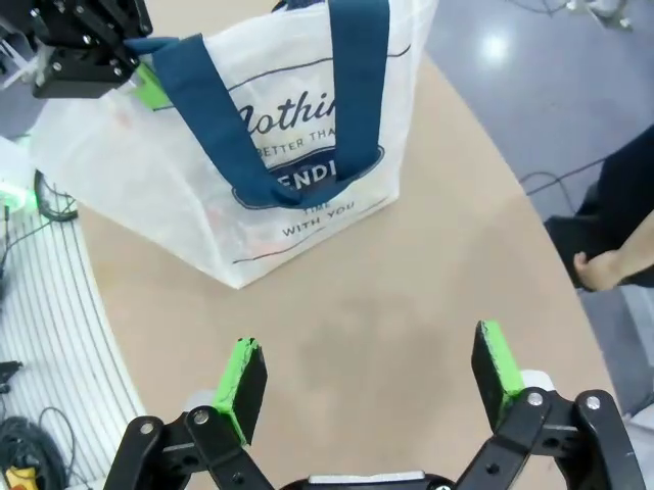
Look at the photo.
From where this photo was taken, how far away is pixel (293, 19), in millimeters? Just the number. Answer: 198
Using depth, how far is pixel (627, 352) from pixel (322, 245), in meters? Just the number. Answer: 1.537
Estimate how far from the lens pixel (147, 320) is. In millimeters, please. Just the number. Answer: 448
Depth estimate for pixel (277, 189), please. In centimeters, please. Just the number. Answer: 30.4
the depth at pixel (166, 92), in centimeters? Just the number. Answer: 20.5
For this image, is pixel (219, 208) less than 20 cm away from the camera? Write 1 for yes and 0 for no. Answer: 0
